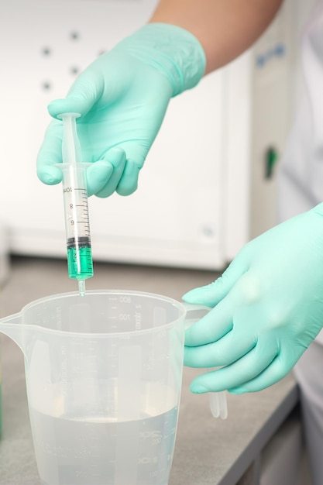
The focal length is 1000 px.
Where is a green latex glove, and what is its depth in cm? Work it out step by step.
Position in the image: (122, 105)
Endpoints: (56, 183), (183, 29)
Size in pixels = √((183 − 56)² + (183 − 29)²) = 200 px
Physical size ≈ 15.2 cm
Distance from the camera = focal length × physical size / size in pixels = 1000 × 15.2 / 200 = 76.0 cm
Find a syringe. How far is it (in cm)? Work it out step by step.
Position in the image: (76, 204)
Endpoints: (68, 113), (82, 294)
Size in pixels = √((82 − 68)² + (294 − 113)²) = 182 px
Physical size ≈ 11.7 cm
Distance from the camera = focal length × physical size / size in pixels = 1000 × 11.7 / 182 = 64.3 cm
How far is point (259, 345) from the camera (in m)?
0.62
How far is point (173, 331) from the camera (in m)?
0.57
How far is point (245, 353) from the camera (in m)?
0.62
